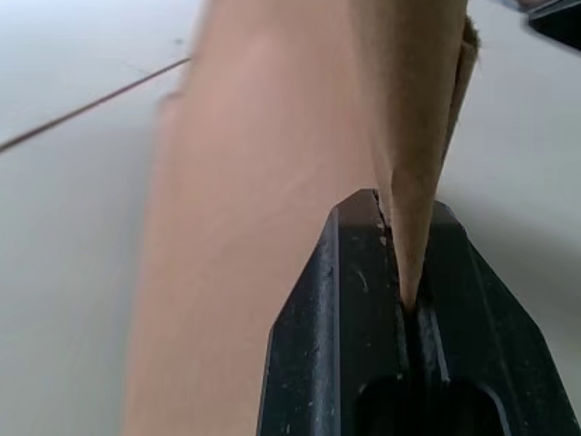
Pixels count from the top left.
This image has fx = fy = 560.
The spot at pixel (109,92) and the spot at pixel (443,282): which is further from the camera?
the spot at pixel (109,92)
Between the spot at pixel (375,312) and the spot at pixel (157,109), which is at greater depth?
I think the spot at pixel (157,109).
Does the gap between the lens and the spot at pixel (21,111) exceed 10 centimetres? Return a boolean.
true
is the spot at pixel (441,317) further away than 8.4 centimetres from cam
Return a boolean.
false
How far from the camera would you say the spot at pixel (470,53) is?
About 5.8 centimetres.
